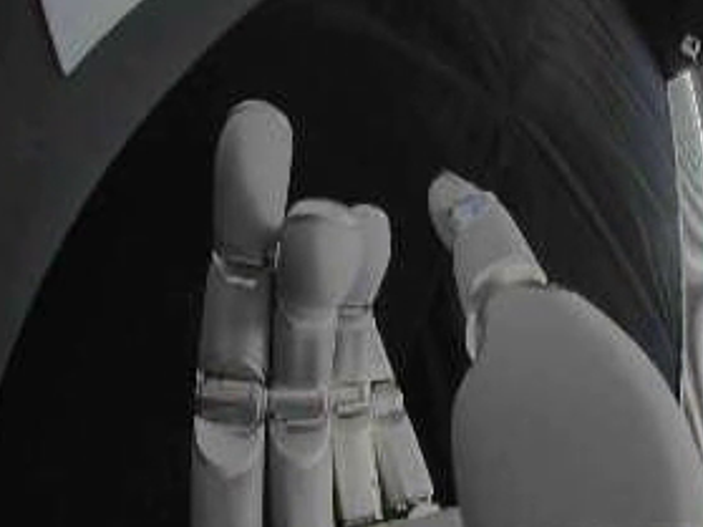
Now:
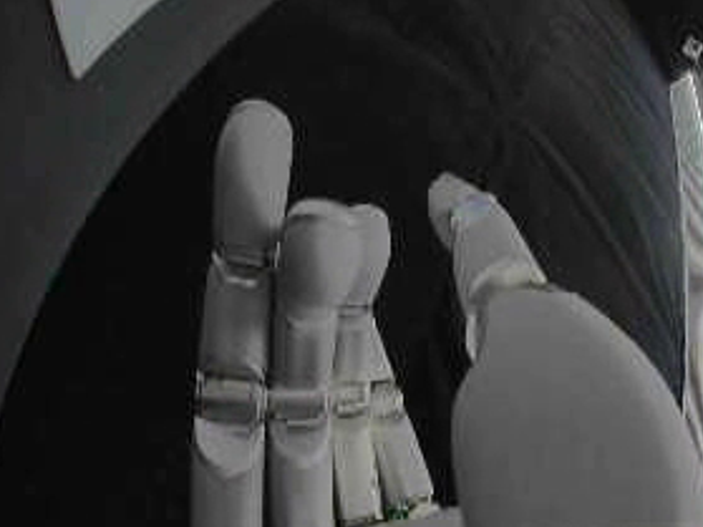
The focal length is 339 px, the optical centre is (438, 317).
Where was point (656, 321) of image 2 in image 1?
[654, 320]
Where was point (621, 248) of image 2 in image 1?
[619, 246]
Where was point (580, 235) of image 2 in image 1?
[578, 234]
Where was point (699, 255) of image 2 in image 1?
[696, 253]
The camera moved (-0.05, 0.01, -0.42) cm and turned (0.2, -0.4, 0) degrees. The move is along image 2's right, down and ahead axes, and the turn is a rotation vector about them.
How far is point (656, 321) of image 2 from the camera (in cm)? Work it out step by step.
Match in image 1: (654, 320)
Lens distortion: too large to triangulate
Estimated depth ≈ 140.5 cm
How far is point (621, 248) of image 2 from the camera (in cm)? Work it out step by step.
Match in image 1: (619, 246)
Lens distortion: too large to triangulate
Estimated depth ≈ 124.3 cm
